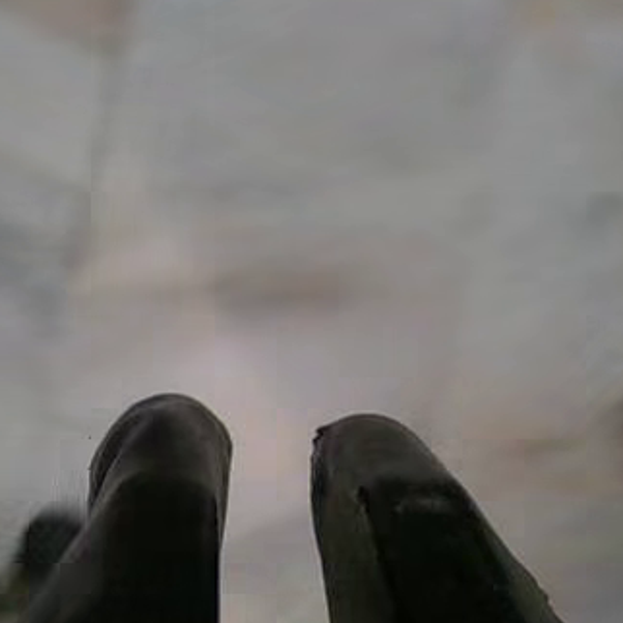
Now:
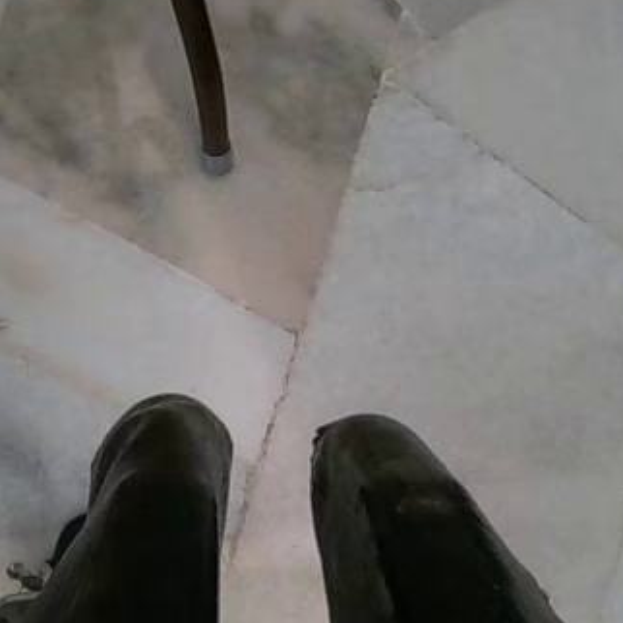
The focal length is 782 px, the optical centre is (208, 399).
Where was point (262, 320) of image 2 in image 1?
[76, 42]
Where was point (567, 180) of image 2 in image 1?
out of view
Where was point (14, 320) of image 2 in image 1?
out of view
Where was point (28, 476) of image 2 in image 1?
out of view
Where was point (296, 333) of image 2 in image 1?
[113, 52]
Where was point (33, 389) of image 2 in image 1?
out of view
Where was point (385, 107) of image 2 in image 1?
out of view
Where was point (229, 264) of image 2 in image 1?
out of view
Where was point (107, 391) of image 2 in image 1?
out of view
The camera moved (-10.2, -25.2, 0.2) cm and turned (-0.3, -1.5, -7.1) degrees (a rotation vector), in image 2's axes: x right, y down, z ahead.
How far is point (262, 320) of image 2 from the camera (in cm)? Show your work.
Match in image 1: (76, 42)
Lens distortion: small
Corrected for the turn = (76, 42) rotated by (0.3, 1.5, 7.1) degrees = (142, 26)
Shift in y = 26 - 320 = -294 px
Pixels from centre = 26 - 399 = -373 px
Depth = (focal length * move down - pixels from centre * move ahead) / shift = (782 * (-25.2) - (-373) * 0.2) / (-294) = (-19706.4 - (-74.6)) / (-294) = -19631.8 / (-294) = 66.8 cm
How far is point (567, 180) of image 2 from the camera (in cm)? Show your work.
Match in image 1: out of view, so can't triangulate
Estimated depth ≈ 68.9 cm
